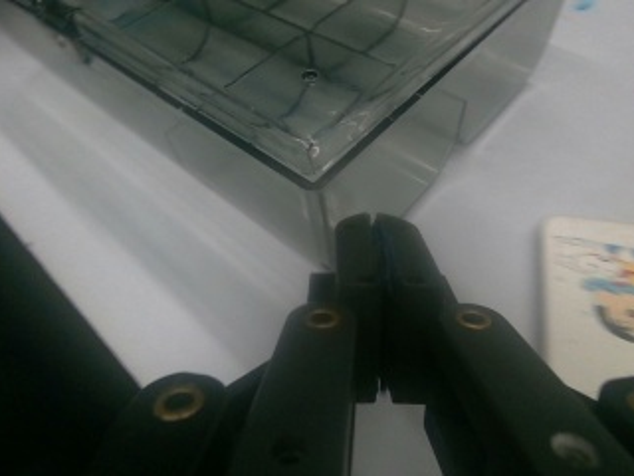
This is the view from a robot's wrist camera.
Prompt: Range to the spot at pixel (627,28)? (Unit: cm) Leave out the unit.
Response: 17.0

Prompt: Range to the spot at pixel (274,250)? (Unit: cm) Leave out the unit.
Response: 12.8

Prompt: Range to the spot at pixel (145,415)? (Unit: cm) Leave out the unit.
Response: 5.5

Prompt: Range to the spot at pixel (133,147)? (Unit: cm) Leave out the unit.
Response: 16.0

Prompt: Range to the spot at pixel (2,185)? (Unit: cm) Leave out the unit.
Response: 15.8

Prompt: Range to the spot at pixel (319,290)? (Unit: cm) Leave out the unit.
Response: 8.3

